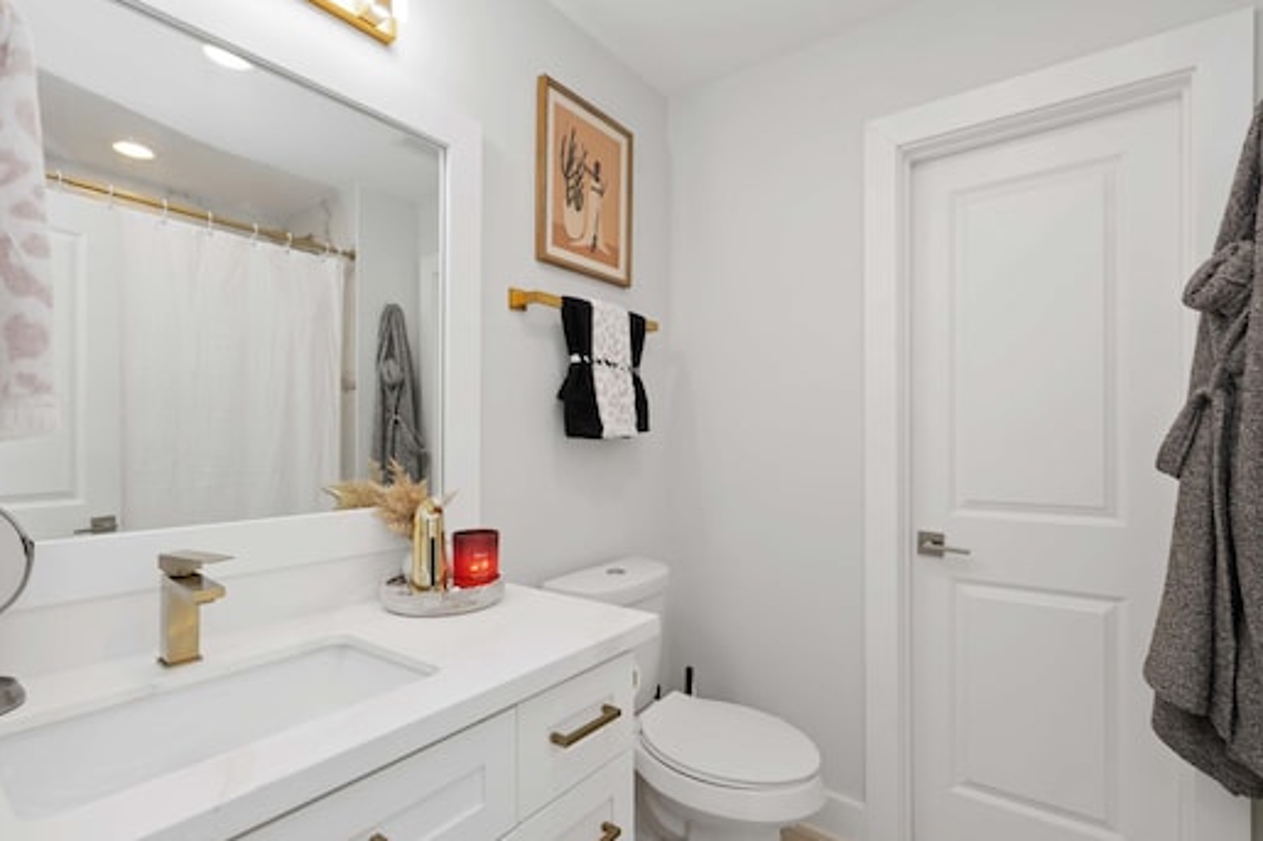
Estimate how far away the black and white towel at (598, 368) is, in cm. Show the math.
Edge pixels: (601, 300), (601, 440)
Physical span ≈ 39.2 cm
Span in pixels = 440 - 300 = 140 px
Focal length ≈ 640 px
Distance from the camera = focal length × physical span / span in pixels = 640 × 39.2 / 140 = 179.2 cm
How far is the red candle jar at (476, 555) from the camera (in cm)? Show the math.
Edge pixels: (475, 528), (475, 588)
Physical span ≈ 12.2 cm
Span in pixels = 588 - 528 = 60 px
Distance from the camera = focal length × physical span / span in pixels = 640 × 12.2 / 60 = 130.1 cm
